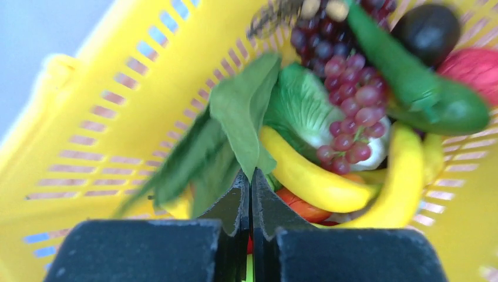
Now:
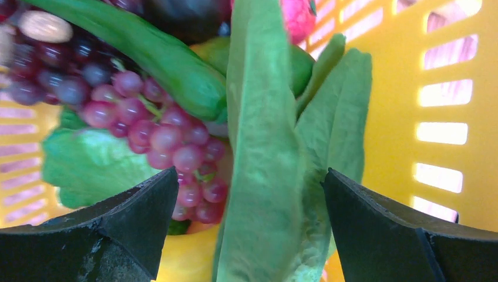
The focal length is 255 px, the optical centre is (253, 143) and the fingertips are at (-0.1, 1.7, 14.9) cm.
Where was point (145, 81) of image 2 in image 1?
[366, 67]
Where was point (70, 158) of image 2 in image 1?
[288, 83]
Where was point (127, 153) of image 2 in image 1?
[322, 99]
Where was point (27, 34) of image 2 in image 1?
[327, 12]
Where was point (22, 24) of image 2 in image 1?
[329, 4]
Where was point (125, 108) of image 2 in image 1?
[347, 73]
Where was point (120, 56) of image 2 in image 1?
[357, 49]
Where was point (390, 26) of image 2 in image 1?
out of view
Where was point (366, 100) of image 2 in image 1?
out of view
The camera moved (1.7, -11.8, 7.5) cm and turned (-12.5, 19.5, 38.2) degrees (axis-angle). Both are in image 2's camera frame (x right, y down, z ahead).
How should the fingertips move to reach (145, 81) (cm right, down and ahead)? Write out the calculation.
Match in image 1: (366, 67)
Lens distortion: small
Corrected for the turn = (366, 67) rotated by (12.5, -19.5, -38.2) degrees = (193, -20)
Parallax in y = -20 − 81 = -101 px
Pixels from centre = -20 − 143 = -163 px
Depth = (focal length × move down − pixels from centre × move ahead) ÷ parallax = (255 × (-11.8) − (-163) × 7.5) ÷ (-101) = (-3009 − (-1222.5)) ÷ (-101) = -1786.5 ÷ (-101) = 17.7 cm
Right of the camera = (x − centre x) × depth ÷ focal length = (145 − 253) × 17.7 ÷ 255 = -7.5 cm
Down from the camera = (y − centre y) × depth ÷ focal length = (81 − 143) × 17.7 ÷ 255 = -4.3 cm
Offset = (right, down, depth) − fingertips = (-7.5, -4.3, 17.7) − (-0.1, 1.7, 14.9) = (-7.4, -6.0, 2.8) cm
Between the fingers? no
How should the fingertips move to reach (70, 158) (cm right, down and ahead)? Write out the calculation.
Match in image 1: (288, 83)
Lens distortion: small
Corrected for the turn = (288, 83) rotated by (12.5, -19.5, -38.2) degrees = (135, 40)
Parallax in y = 40 − 158 = -118 px
Pixels from centre = 40 − 143 = -103 px
Depth = (focal length × move down − pixels from centre × move ahead) ÷ parallax = (255 × (-11.8) − (-103) × 7.5) ÷ (-118) = (-3009 − (-772.5)) ÷ (-118) = -2236.5 ÷ (-118) = 19.0 cm
Right of the camera ≈ -13.9 cm
Down from the camera ≈ 1.1 cm
Offset = (right, down, depth) − fingertips = (-13.9, 1.1, 19.0) − (-0.1, 1.7, 14.9) = (-13.8, -0.6, 4.1) cm
Between the fingers? no
